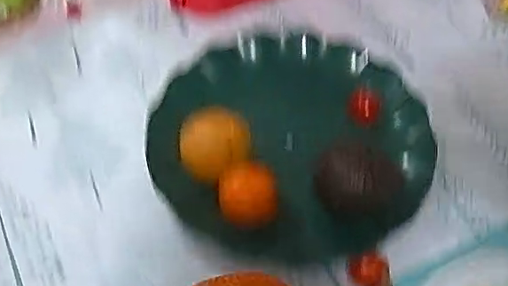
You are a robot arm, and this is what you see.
If rows were numbered upward starting from the bottom edge, which of the avocado or the small tomato located at (364,105) would be in a higher-numbered row? -> the small tomato
If the image were displayed upside down on a monitor, which of the small tomato located at (364,105) or the avocado would a viewer see further up the screen? -> the avocado
If you cut the picture in two and binned the half without the small tomato located at (364,105), which half, right or left, did you bin? -> left
If I pad the canvas so the small tomato located at (364,105) ends up centred, which side needs the extra padding, left or right? -> right
